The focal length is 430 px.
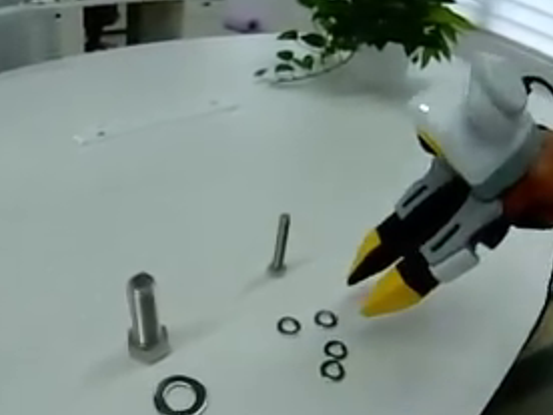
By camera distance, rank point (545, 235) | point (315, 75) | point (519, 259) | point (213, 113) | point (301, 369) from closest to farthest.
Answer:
1. point (301, 369)
2. point (519, 259)
3. point (545, 235)
4. point (213, 113)
5. point (315, 75)

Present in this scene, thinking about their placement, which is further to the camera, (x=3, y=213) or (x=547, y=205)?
(x=3, y=213)

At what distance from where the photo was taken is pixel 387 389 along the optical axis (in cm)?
28.7

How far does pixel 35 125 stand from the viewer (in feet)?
2.033

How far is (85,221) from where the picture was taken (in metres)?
0.411

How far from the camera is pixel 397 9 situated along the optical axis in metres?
0.860

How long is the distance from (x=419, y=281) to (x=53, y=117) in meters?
0.642

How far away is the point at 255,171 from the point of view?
542 mm

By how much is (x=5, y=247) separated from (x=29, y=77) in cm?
71.0

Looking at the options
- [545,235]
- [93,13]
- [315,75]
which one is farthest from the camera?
[93,13]

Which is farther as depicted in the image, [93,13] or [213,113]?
[93,13]

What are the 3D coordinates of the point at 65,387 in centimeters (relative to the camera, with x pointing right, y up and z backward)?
(-14.5, -12.2, -24.6)

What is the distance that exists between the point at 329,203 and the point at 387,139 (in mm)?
277

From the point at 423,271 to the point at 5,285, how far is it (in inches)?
13.71

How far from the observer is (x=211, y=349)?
11.75 inches

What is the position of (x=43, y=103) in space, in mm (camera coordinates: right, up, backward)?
(-437, 215, -709)

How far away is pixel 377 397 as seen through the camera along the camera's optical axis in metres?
0.281

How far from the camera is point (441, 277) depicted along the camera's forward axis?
0.281m

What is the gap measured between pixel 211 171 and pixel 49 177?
208 mm

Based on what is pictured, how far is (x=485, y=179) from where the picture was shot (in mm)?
246

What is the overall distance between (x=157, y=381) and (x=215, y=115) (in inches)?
20.26

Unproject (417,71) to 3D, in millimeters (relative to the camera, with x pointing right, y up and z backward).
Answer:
(470, 457, -1303)

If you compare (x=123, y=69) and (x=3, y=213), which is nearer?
(x=3, y=213)
